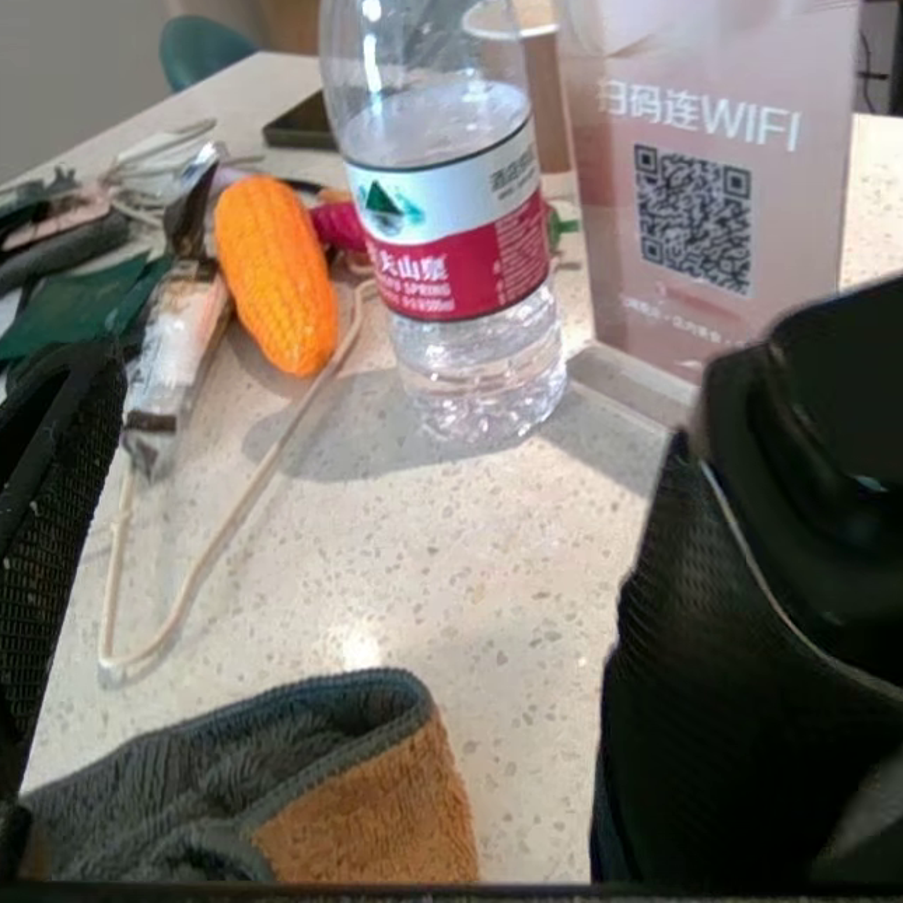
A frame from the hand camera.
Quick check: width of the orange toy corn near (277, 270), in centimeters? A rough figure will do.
5 cm wide.

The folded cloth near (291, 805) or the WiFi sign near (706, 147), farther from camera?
That's the WiFi sign.

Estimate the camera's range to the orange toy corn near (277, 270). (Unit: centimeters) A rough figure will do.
41 cm.

